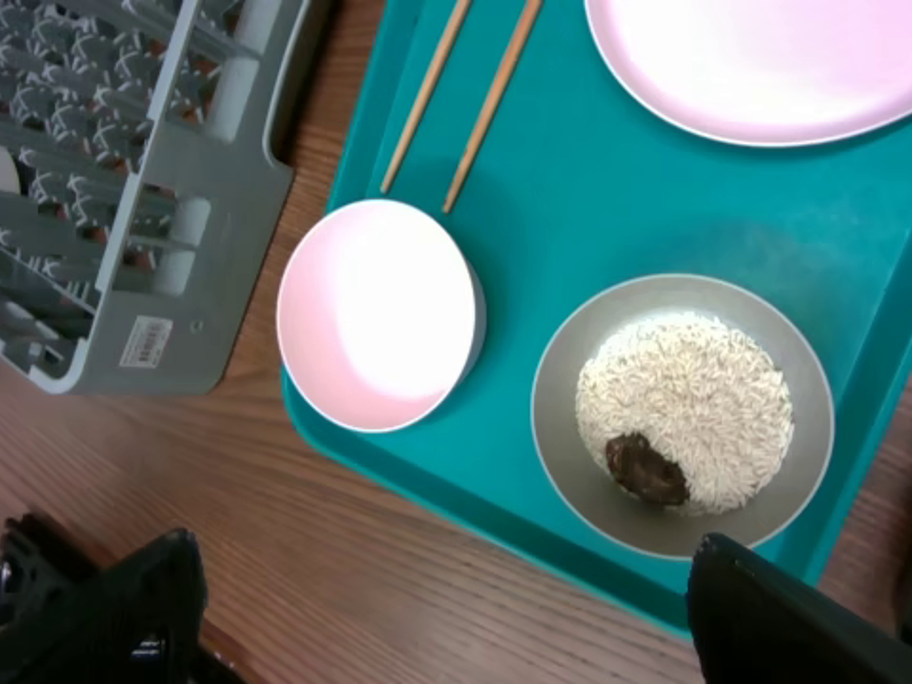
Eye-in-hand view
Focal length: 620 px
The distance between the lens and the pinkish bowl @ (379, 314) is 36cm.
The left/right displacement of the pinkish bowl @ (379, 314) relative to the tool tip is 4cm left.
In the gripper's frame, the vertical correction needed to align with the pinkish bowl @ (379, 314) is 6cm down.
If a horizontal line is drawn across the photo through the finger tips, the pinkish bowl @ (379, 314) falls above it.
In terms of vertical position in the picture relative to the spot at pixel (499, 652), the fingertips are further up.
